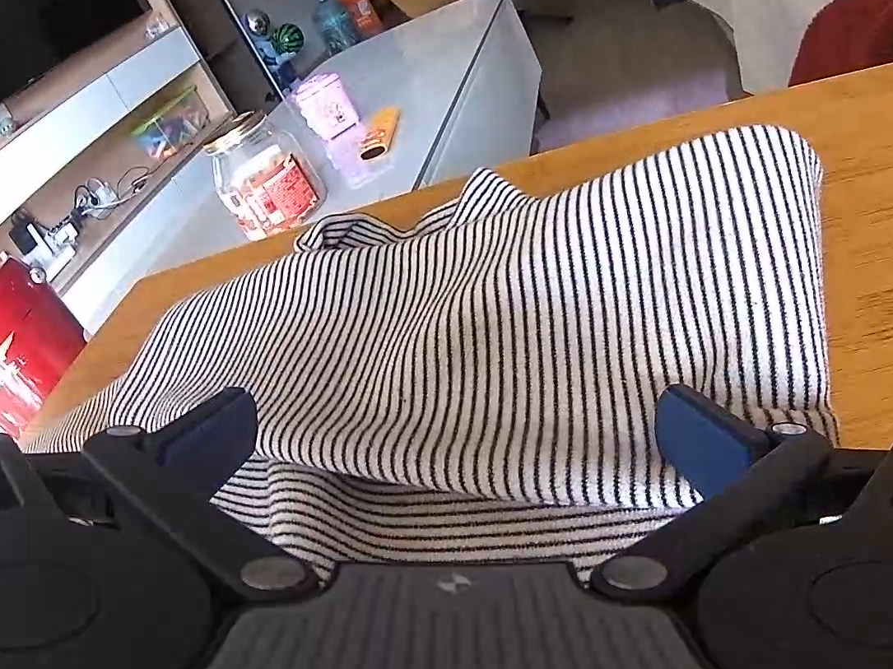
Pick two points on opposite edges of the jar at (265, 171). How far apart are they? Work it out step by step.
True size ≈ 11.6 cm
Edge pixels: (222, 201), (301, 148)
Size in pixels = √((301 - 222)² + (201 - 148)²) = 95 px
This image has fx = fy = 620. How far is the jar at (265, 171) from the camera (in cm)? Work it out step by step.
Distance from the camera = focal length × true size / size in pixels = 620 × 11.6 / 95 = 75.7 cm
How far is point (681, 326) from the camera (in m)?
0.159
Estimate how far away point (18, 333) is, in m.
0.795
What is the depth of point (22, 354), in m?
0.800
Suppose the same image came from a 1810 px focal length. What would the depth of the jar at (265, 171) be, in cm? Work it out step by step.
Distance from the camera = focal length × true size / size in pixels = 1810 × 11.6 / 95 = 221.0 cm
